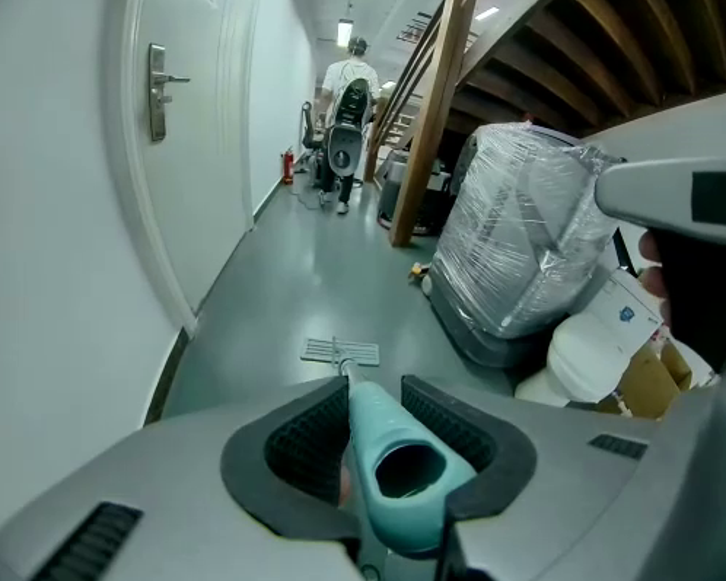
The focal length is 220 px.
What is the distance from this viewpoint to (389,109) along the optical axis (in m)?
2.541

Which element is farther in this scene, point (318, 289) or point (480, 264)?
point (318, 289)

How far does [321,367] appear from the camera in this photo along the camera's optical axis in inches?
43.96

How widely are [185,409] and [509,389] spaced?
1691 millimetres

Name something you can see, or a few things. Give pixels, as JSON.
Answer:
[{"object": "handle", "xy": [395, 475]}]

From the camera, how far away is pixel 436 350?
1294mm

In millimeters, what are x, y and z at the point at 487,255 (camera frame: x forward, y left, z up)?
(1006, -627, 170)

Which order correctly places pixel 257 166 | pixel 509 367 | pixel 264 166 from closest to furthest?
1. pixel 509 367
2. pixel 257 166
3. pixel 264 166

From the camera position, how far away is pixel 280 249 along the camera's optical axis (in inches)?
71.81

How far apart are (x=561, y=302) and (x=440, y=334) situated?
0.739m

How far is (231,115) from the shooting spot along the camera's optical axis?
1.119 meters

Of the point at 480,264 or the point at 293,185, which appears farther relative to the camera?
the point at 293,185

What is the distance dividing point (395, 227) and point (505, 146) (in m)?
1.255

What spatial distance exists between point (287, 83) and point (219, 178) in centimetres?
227.3

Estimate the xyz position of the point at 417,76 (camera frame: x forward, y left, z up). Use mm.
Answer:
(1597, -536, 2149)

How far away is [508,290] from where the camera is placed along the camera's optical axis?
939mm

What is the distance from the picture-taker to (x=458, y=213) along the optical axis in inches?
47.86

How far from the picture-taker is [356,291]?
1.575 metres
